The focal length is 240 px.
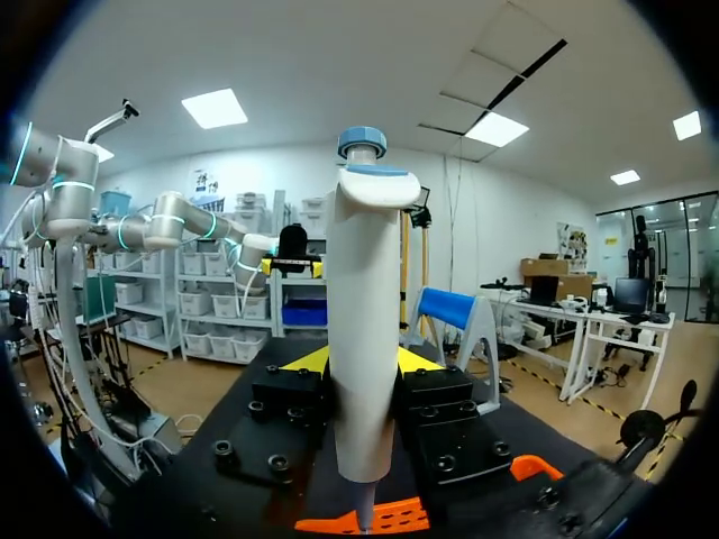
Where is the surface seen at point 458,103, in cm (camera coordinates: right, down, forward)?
(90.7, -152.5, 176.8)

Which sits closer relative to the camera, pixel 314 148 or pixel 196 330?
pixel 196 330

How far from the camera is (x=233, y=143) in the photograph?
2.42m

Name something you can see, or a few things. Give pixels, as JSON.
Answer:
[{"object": "pipette", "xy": [362, 314]}]

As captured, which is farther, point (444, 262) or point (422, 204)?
point (444, 262)

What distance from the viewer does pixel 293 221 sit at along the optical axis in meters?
2.61

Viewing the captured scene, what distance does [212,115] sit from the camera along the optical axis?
5.659 feet

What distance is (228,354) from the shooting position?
6.506ft

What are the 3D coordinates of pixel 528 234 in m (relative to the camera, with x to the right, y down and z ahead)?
(2.617, -0.459, 3.107)

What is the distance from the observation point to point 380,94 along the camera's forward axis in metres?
1.77

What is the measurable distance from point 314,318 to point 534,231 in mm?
3543

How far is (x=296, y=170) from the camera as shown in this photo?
8.729 feet

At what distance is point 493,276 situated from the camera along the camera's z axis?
117.45 inches

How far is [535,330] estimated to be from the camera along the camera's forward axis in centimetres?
237.1

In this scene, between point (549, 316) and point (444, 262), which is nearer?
point (549, 316)

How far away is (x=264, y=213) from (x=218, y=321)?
48.56 inches

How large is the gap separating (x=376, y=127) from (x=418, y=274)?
5.859 feet

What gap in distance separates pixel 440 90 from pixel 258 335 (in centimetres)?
300.0
